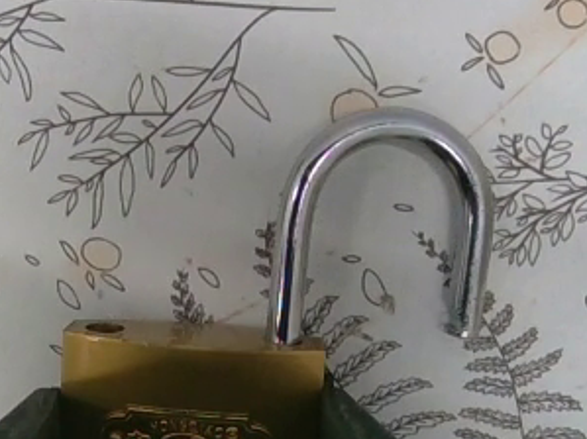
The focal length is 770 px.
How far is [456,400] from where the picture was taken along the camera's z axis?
15.0 centimetres

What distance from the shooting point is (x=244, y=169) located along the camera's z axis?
0.148 m

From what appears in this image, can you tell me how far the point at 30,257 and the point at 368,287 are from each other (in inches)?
2.65

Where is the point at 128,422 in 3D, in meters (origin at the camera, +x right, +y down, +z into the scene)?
(-0.029, 0.036, 0.132)

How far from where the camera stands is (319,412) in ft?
0.450

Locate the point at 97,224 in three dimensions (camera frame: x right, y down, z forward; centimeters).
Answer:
(-3.9, 0.1, 15.0)

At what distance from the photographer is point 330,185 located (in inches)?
5.83

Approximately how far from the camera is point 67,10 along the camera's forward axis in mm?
148

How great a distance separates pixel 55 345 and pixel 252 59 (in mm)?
69

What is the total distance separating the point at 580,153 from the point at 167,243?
0.252 ft

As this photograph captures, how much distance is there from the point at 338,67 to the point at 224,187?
30mm

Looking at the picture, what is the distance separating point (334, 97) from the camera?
0.147 metres

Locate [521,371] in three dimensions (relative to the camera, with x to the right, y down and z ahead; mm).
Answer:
(43, 29, 149)

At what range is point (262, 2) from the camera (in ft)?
0.480

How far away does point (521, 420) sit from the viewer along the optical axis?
0.491ft

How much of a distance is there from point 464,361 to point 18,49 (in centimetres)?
10.5

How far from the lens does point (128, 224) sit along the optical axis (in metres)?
0.150
